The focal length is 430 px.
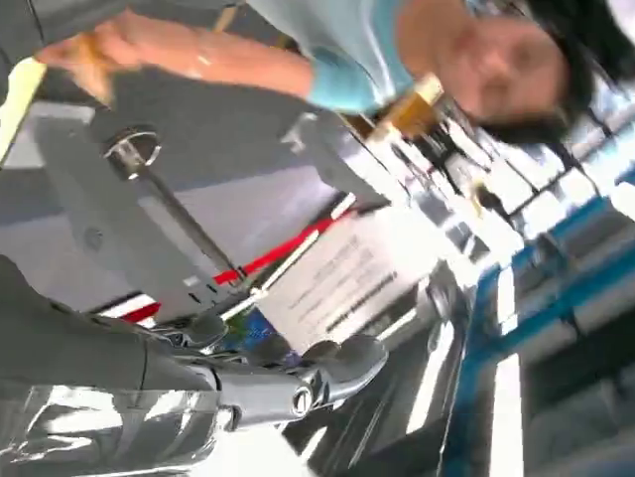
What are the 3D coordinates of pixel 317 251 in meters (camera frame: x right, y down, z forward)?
(-0.015, 0.235, 7.554)

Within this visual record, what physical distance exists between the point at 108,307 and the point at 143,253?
8.096ft

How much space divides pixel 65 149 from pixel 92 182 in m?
0.16

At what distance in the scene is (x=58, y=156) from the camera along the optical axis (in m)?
1.44

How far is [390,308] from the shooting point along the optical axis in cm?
737.7

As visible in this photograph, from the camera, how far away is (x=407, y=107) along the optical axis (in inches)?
94.50

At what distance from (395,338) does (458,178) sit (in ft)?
13.13

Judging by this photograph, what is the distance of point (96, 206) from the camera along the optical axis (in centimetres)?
143.3

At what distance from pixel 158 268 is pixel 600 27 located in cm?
174.6

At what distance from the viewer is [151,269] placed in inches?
55.18

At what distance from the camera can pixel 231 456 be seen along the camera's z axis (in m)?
3.25

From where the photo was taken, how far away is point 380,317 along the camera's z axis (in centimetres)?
741.3

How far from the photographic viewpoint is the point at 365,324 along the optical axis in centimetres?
747.0

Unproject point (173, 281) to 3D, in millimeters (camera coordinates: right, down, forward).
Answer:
(-490, 146, 1411)

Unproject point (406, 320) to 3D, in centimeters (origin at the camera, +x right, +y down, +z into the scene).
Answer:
(146.0, 137.2, 733.3)

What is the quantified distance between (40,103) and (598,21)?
1993 mm

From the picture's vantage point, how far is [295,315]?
7743 millimetres
